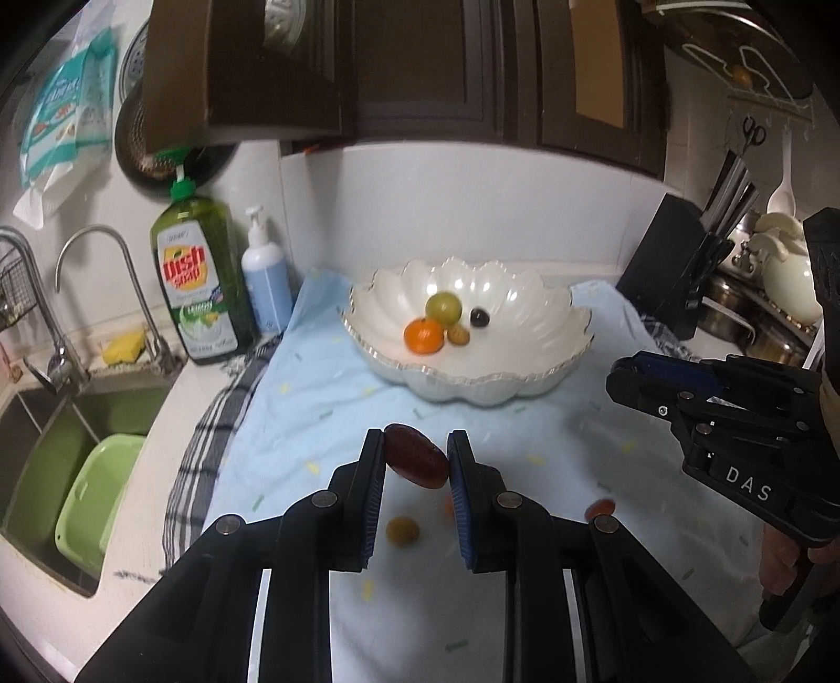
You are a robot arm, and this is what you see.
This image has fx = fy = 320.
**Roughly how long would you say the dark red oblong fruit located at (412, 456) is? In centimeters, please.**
Physically, the dark red oblong fruit located at (412, 456) is about 2.9 centimeters in length.

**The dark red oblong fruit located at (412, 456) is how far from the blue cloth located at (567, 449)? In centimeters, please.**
Measured in 3D, the distance from the blue cloth located at (567, 449) to the dark red oblong fruit located at (412, 456) is 21.3 centimeters.

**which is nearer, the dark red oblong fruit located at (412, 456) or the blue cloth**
In this photo, of the dark red oblong fruit located at (412, 456) and the blue cloth, the one closer to the camera is the dark red oblong fruit.

